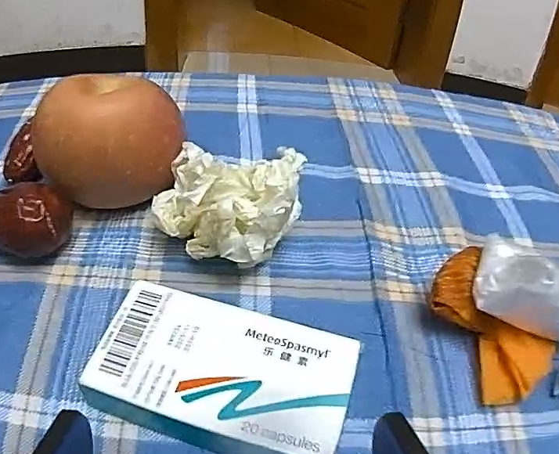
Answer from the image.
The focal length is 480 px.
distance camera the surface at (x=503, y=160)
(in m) 0.306 m
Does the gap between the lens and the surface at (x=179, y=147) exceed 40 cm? No
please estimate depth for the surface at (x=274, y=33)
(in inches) 77.1 in
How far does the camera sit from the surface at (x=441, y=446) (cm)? 15.8 cm
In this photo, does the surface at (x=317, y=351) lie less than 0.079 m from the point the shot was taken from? No
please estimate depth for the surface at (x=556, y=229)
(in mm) 260 mm
